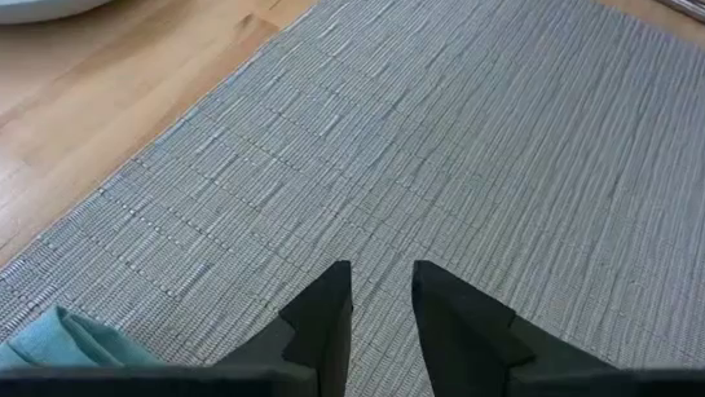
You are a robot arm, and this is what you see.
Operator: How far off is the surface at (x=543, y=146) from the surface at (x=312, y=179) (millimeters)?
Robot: 137 mm
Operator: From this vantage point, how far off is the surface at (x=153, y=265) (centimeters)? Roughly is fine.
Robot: 18 cm
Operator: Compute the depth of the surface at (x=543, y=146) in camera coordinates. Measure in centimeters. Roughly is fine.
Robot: 25 cm
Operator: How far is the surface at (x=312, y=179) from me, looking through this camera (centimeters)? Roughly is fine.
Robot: 22 cm
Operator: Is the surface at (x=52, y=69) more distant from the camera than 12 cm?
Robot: yes
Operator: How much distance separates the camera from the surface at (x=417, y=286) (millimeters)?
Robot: 103 mm
